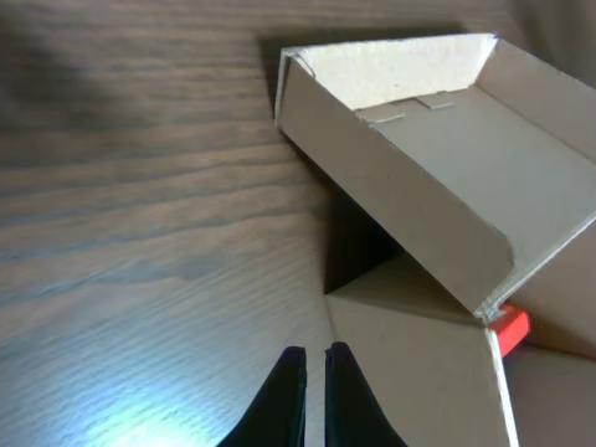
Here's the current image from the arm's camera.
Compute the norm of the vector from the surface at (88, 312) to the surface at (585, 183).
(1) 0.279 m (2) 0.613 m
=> 1
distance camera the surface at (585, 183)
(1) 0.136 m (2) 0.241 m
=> 2
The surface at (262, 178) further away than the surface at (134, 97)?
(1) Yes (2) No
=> 1
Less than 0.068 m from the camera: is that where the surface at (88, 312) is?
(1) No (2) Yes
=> 1
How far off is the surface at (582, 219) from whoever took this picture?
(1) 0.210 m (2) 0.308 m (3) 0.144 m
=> 1
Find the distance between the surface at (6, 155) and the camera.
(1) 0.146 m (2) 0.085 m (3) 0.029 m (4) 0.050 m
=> 1
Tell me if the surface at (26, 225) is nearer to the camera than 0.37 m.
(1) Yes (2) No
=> 1
